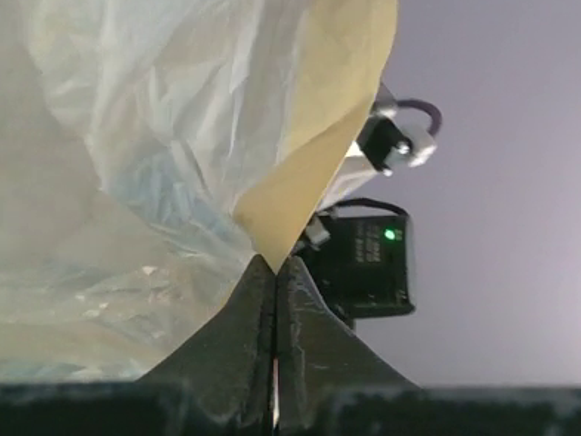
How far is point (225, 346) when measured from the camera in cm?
9.0

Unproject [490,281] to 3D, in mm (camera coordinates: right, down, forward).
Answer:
(263, 83, 846)

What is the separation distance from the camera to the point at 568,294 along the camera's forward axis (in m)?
0.83

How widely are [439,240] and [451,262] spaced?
3.4 centimetres

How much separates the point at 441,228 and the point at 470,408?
0.82 metres

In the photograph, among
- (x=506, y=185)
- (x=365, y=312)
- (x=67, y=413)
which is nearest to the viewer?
(x=67, y=413)

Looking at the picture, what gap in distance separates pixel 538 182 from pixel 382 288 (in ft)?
1.62

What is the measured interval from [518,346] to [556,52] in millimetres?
388

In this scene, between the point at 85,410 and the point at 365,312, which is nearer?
the point at 85,410

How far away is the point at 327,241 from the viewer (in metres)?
0.39

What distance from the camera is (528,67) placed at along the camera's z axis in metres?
0.76

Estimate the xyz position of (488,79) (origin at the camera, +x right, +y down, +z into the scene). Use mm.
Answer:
(242, -170, 771)

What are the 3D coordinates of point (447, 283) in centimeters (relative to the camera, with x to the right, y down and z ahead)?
(20.9, 8.6, 85.5)

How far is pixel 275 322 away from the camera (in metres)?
0.10

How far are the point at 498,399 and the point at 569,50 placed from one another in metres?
0.81

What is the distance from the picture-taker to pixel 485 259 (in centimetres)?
83.8

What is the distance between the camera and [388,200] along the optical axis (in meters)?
0.83

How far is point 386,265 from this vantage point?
1.257 feet

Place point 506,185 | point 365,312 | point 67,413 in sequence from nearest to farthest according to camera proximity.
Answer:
point 67,413, point 365,312, point 506,185

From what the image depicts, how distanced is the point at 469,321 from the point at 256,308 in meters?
0.81

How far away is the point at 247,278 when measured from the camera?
0.408ft

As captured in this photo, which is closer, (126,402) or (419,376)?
(126,402)
